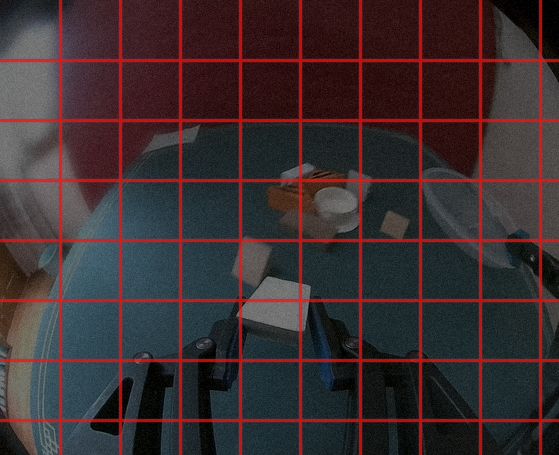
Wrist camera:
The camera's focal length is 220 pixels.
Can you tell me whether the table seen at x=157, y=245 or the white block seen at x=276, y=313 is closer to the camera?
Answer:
the white block
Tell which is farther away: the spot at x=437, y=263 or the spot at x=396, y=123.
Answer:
the spot at x=396, y=123
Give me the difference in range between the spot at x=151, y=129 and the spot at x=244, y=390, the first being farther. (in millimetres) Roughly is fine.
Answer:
371 mm
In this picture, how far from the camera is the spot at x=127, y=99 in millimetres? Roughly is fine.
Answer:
415 mm
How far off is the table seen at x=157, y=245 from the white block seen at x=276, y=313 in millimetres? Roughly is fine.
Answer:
203 mm
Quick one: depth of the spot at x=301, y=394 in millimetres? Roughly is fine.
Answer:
132 mm
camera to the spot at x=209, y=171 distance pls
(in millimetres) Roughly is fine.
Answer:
342 mm
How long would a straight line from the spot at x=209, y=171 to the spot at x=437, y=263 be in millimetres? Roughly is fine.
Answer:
369 mm
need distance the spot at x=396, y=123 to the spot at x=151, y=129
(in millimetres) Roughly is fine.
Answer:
788 mm
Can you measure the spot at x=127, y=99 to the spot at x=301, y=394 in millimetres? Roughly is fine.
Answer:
788 mm
